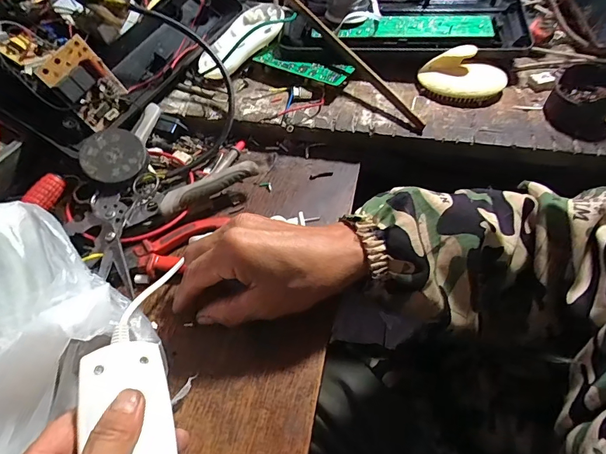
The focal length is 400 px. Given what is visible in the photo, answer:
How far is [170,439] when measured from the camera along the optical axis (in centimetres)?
25.0

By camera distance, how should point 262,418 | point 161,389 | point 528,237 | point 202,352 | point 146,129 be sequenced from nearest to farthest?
point 161,389, point 262,418, point 202,352, point 528,237, point 146,129

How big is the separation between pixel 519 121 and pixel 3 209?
472mm

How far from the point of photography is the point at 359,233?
0.304m

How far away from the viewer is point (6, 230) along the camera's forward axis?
0.842 feet

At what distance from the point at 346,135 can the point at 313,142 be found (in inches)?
1.53

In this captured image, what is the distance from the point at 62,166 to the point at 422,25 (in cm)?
43.3

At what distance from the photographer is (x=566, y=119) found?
0.410 meters

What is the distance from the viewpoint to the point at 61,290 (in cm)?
25.8

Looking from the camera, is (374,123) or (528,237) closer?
(528,237)

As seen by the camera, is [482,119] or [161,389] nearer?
[161,389]

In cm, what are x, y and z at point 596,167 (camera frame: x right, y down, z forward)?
(30.2, -6.2, 41.0)

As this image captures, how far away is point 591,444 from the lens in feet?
0.845

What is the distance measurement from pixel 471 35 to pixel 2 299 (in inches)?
20.62

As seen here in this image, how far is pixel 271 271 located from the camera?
0.279m

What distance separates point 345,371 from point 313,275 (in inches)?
13.76

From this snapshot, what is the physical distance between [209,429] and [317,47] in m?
0.404

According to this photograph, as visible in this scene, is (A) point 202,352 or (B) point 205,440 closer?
(B) point 205,440

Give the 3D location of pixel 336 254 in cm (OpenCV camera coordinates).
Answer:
(2.5, 2.0, 29.4)

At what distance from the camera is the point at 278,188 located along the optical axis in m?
0.420

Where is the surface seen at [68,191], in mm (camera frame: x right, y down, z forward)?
(-232, -35, 394)

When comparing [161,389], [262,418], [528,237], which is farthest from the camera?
[528,237]

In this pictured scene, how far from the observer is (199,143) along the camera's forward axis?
453 millimetres
